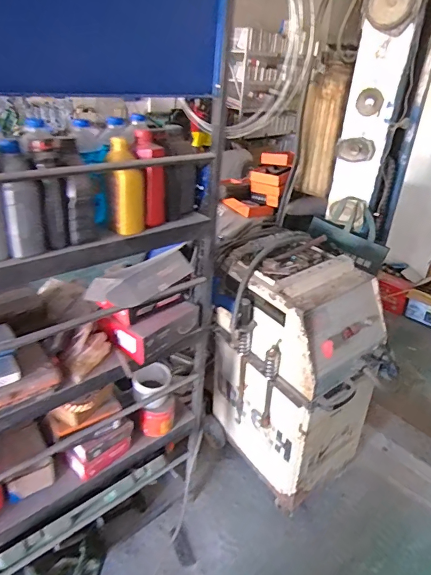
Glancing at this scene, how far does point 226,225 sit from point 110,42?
105.5 cm

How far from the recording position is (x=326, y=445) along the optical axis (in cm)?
153.2

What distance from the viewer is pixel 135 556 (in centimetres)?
146.2

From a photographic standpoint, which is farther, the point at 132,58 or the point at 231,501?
the point at 231,501

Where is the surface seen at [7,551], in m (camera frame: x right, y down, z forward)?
(-0.518, 0.651, 1.046)

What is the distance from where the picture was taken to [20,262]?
780mm

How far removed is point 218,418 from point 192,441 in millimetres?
341

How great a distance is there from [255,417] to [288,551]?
479mm

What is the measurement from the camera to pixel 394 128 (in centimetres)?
146.4

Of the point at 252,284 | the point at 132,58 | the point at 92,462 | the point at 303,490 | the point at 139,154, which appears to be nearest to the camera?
the point at 139,154

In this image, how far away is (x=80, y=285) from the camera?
1322 millimetres

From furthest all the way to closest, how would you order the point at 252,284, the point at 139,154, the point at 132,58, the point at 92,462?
the point at 252,284 > the point at 92,462 > the point at 132,58 > the point at 139,154

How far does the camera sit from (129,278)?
1.054 meters

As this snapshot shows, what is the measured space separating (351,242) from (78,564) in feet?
4.731

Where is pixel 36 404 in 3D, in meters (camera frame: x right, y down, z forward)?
(-0.420, 0.269, 0.950)

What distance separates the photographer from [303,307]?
4.068ft

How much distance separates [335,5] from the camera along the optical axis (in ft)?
4.893

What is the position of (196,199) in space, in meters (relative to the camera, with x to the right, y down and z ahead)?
(-0.054, -0.253, 1.115)

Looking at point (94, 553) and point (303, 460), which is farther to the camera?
point (303, 460)

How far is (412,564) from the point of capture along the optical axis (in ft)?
5.189

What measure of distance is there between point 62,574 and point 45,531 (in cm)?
24.6

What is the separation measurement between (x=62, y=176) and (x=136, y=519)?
126.7 centimetres
